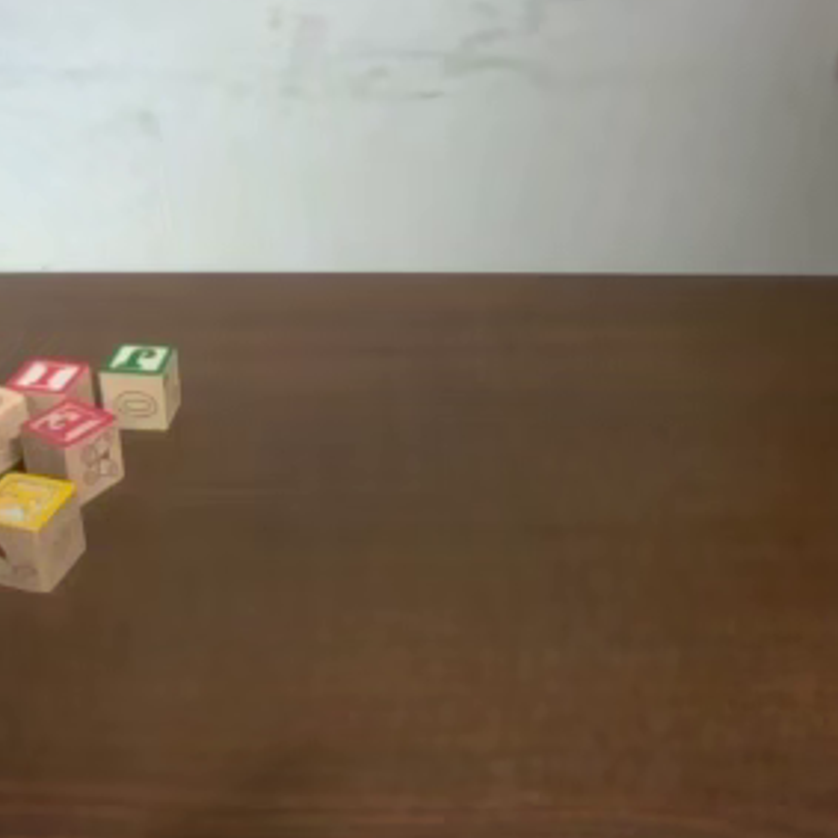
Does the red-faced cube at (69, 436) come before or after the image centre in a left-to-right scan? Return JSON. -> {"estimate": "before"}
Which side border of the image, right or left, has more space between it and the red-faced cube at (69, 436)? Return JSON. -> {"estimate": "right"}
